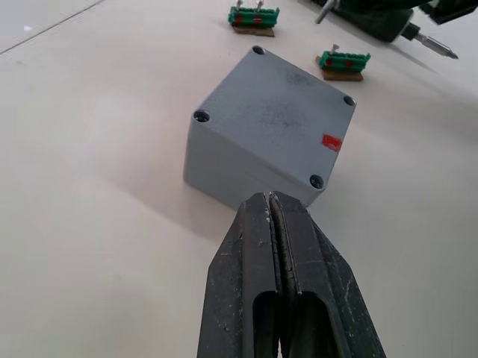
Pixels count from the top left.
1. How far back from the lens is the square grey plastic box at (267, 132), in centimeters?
That's 14.3 centimeters.
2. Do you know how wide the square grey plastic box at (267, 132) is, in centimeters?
7.0 centimeters
